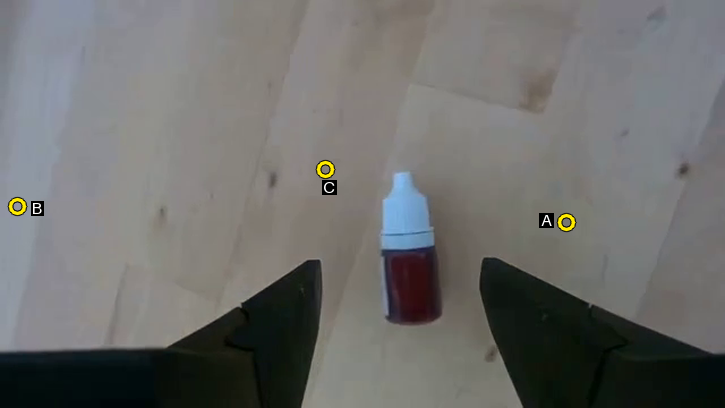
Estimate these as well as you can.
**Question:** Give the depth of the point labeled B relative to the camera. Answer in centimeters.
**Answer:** 16.1

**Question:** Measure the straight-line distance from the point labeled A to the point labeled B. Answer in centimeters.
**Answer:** 22.4

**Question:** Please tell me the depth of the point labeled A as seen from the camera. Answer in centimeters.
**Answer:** 11.9

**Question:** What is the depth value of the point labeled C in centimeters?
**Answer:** 13.4

